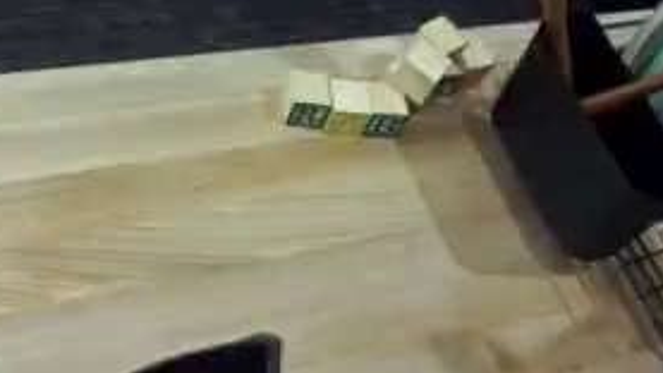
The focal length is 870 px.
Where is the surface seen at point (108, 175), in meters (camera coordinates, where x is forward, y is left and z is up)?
(0.593, 0.153, 0.007)

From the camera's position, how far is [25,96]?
605 mm

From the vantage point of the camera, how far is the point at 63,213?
566 millimetres

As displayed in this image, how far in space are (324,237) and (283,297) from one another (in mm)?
60

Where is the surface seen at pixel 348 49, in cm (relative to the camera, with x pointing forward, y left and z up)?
(73.2, -1.3, 11.1)

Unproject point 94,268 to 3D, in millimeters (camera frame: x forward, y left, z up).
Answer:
(551, 153, -53)

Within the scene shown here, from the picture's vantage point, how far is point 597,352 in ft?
2.12

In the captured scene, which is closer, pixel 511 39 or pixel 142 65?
pixel 142 65

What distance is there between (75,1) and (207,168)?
1301 millimetres

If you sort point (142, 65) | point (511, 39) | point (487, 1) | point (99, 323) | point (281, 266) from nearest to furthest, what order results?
1. point (99, 323)
2. point (281, 266)
3. point (142, 65)
4. point (511, 39)
5. point (487, 1)

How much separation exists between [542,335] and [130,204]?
311 mm

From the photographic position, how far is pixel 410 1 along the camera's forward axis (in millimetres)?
2148

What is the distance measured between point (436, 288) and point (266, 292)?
0.424ft

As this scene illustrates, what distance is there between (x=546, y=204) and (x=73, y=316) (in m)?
0.35

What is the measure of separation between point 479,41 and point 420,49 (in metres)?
0.09

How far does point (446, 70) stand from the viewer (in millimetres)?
671

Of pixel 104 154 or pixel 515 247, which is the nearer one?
pixel 104 154

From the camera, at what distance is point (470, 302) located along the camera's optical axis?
635 millimetres

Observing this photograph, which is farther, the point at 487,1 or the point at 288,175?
the point at 487,1

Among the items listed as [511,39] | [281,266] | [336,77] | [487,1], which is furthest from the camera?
[487,1]

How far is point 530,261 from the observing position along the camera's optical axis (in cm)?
67.3

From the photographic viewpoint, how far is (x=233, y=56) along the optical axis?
68.8 centimetres

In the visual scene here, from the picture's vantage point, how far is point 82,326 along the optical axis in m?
0.53
